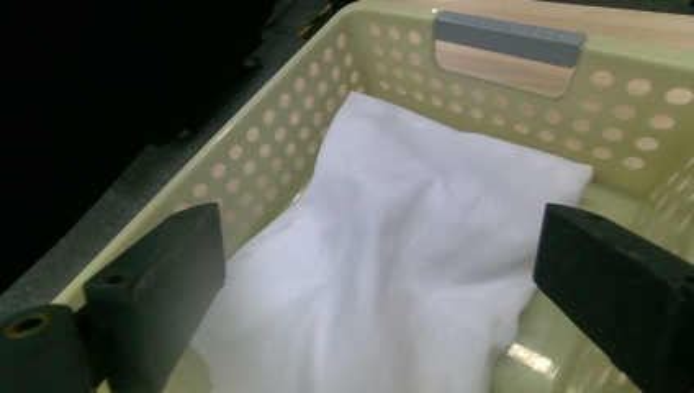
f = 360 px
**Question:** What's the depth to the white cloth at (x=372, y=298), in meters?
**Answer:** About 0.164 m

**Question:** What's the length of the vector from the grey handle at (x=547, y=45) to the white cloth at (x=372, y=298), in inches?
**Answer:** About 6.0 in

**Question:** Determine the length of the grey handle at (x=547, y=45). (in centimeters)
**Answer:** About 7.7 cm

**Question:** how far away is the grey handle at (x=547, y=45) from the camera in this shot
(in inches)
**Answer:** About 6.9 in

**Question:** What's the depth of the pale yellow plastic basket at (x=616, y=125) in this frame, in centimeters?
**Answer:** About 18.1 cm

